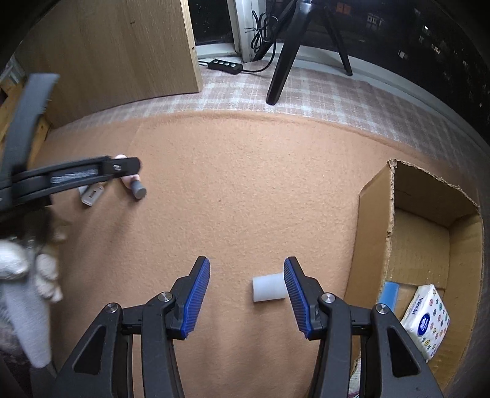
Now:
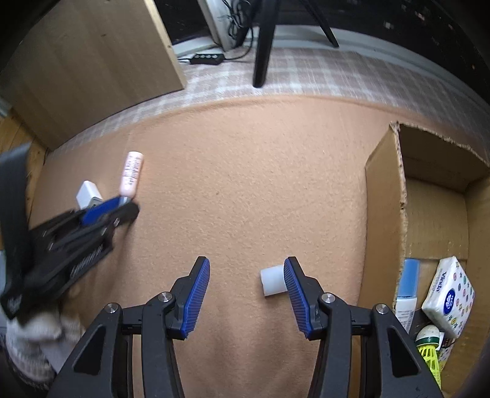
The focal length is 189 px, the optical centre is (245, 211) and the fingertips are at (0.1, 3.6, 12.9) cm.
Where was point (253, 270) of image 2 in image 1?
[245, 277]
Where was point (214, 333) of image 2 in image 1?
[199, 333]
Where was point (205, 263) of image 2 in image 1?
[205, 264]
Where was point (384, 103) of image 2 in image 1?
[386, 136]
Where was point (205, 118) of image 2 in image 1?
[216, 125]
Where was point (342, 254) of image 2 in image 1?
[329, 271]
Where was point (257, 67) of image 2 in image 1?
[274, 84]
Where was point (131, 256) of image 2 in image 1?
[125, 248]
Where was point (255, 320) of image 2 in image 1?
[240, 324]
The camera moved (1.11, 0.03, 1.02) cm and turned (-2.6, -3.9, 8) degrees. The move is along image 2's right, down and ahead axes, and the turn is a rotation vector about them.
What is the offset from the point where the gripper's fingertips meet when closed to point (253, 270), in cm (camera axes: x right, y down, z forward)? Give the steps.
Same point in image 1: (245, 277)
Lens distortion: small
With the camera's turn undone = (245, 277) rotated by (2.6, 3.9, -8) degrees = (266, 266)
Disparity in x = 266 − 253 = 13 px
Pixels from centre = 266 − 245 = 21 px
Depth = (focal length × move right − pixels from centre × move ahead) / disparity = (189 × 1.11 − 21 × 1.02) / 13 = (209.79 − 21.42) / 13 = 188.37 / 13 = 14.5 cm
Right of the camera ≈ 0.7 cm
Down from the camera ≈ 4.7 cm
From the fingertips = (right, down, depth) − fingertips = (0.7, 4.7, 14.5) − (0.1, 3.6, 12.9) = (0.6, 1.1, 1.6) cm
Would the fingertips close on that exact spot? maybe
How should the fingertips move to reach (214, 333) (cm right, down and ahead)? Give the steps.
Same point in image 1: (199, 333)
Lens distortion: large, but it mostly cancels out here
With the camera's turn undone = (199, 333) rotated by (2.6, 3.9, -8) degrees = (230, 324)
Disparity in x = 230 − 214 = 16 px
Pixels from centre = 230 − 245 = -15 px
Depth = (focal length × move right − pixels from centre × move ahead) / disparity = (189 × 1.11 − (-15) × 1.02) / 16 = (209.79 − (-15.3)) / 16 = 225.09 / 16 = 14.1 cm
Right of the camera ≈ -2.7 cm
Down from the camera ≈ 10.9 cm
From the fingertips = (right, down, depth) − fingertips = (-2.7, 10.9, 14.1) − (0.1, 3.6, 12.9) = (-2.8, 7.3, 1.2) cm
Would the fingertips close on that exact spot? no
